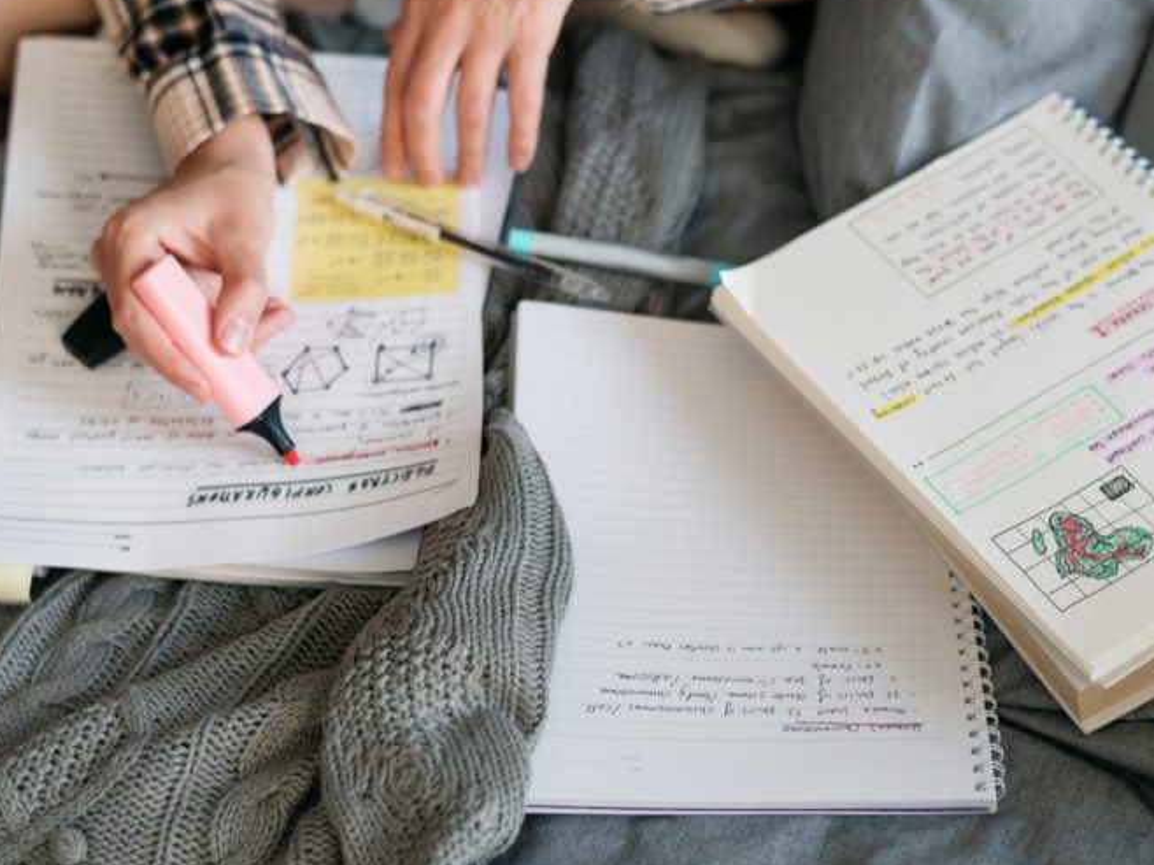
Operator: What's the range from the camera to the spiral notebook located at x=735, y=592?
Robot: ~0.892 m.
Operator: What is the distance between the camera and the pink highlighter?
Robot: ~0.885 m.
Operator: Between the point at x=1088, y=743 and the point at x=462, y=171, what's closest to the camera?
Robot: The point at x=1088, y=743.
Operator: Give the 3D distance separating the yellow sticky note located at x=370, y=244 and the pink highlighter located at x=216, y=365.
Robot: ~0.126 m.
Operator: what depth is the yellow sticky note located at x=370, y=244 at
Robot: ~0.986 m.
Operator: Tell me the distance from the viewpoint to the point at x=174, y=225.
Robot: ~0.914 m.
